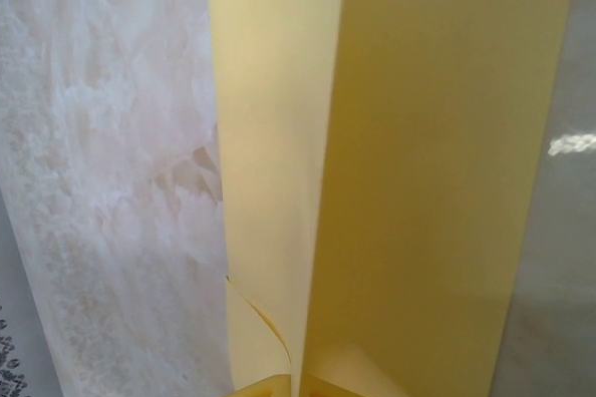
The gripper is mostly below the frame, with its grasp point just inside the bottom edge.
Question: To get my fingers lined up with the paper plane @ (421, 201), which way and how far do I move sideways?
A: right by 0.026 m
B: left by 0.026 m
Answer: A: right by 0.026 m

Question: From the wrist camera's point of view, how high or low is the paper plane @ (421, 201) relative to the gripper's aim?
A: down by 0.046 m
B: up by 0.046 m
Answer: B: up by 0.046 m

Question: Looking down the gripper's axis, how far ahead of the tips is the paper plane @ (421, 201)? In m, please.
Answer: 0.006 m

